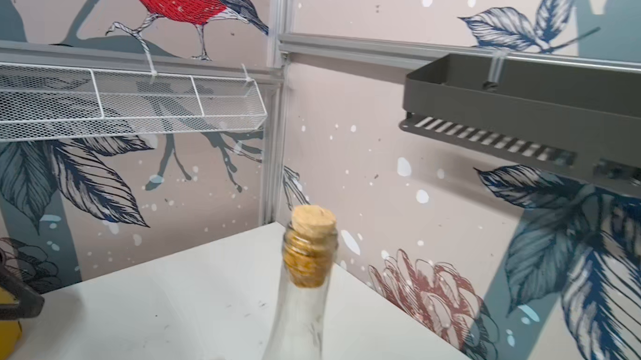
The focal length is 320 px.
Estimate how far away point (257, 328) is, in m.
0.531
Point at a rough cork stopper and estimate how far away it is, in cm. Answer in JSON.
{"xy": [310, 238], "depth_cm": 15.3}
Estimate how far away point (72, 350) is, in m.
0.455
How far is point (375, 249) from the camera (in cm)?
67.3
